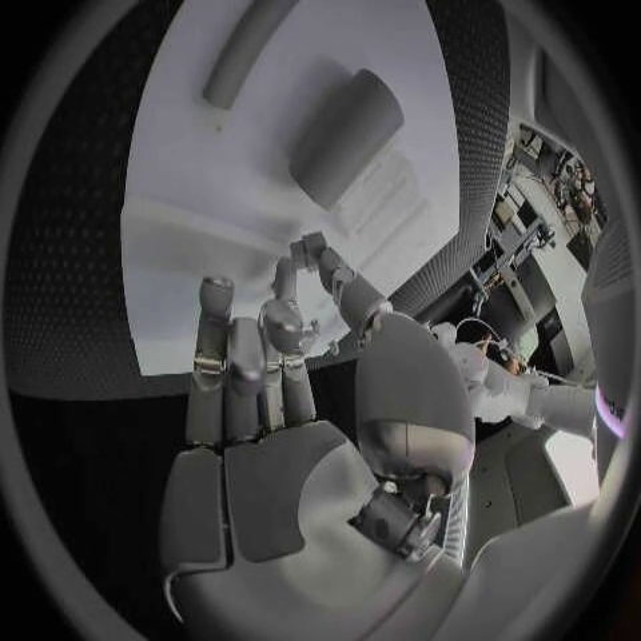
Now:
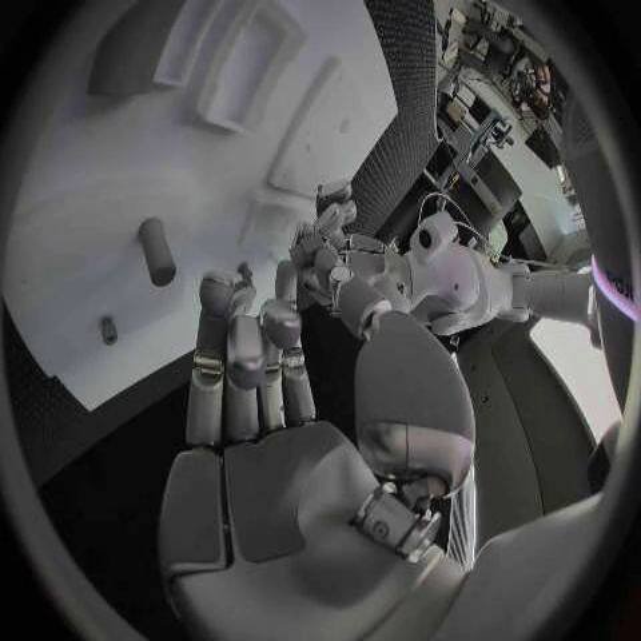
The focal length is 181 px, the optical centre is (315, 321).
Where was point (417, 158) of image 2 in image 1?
[466, 260]
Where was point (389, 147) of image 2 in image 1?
[445, 253]
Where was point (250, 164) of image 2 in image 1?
[353, 256]
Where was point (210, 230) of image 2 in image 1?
[309, 290]
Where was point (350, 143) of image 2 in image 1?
[419, 252]
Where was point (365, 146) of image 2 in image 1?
[428, 253]
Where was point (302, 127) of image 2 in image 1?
[393, 239]
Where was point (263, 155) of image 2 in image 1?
[364, 253]
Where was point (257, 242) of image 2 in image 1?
[332, 307]
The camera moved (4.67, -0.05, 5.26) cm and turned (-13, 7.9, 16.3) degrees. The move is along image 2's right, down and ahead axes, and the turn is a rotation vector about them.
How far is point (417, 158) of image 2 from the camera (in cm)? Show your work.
In image 1: (466, 260)
Lens distortion: too large to triangulate
Depth by eye ≈ 37.9 cm
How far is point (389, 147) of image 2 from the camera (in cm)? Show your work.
In image 1: (445, 253)
Lens distortion: too large to triangulate
Depth by eye ≈ 25.4 cm
